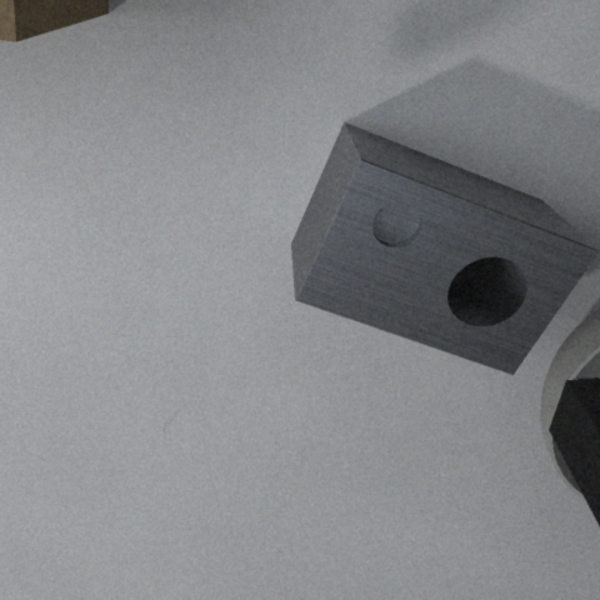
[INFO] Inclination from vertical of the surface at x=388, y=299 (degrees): 90
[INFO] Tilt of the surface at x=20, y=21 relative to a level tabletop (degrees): 89
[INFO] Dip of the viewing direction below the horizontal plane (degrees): 62
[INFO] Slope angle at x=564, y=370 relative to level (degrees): 83
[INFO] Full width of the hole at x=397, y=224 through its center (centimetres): 1.4
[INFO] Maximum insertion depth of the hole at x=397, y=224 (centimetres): 0.3
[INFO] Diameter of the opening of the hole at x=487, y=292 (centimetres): 2.3
